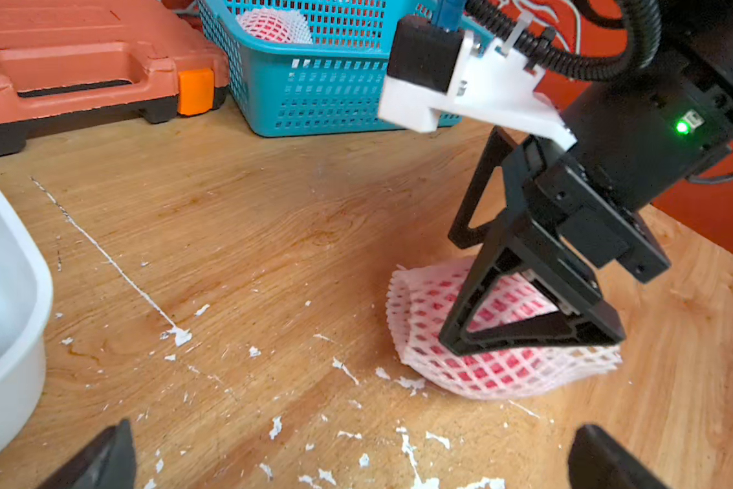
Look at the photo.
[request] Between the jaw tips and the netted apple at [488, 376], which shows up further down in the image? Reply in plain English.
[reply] The jaw tips are further down in the image.
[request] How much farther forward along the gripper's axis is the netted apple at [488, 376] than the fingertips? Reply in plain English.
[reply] In the gripper's forward direction, the gap from the tips to the netted apple at [488, 376] measures 113 millimetres.
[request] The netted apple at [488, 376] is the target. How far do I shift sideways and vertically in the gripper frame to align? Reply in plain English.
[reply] The in-plane displacement from the gripper axis to the netted apple at [488, 376] amounts to 74 millimetres right and 104 millimetres down.
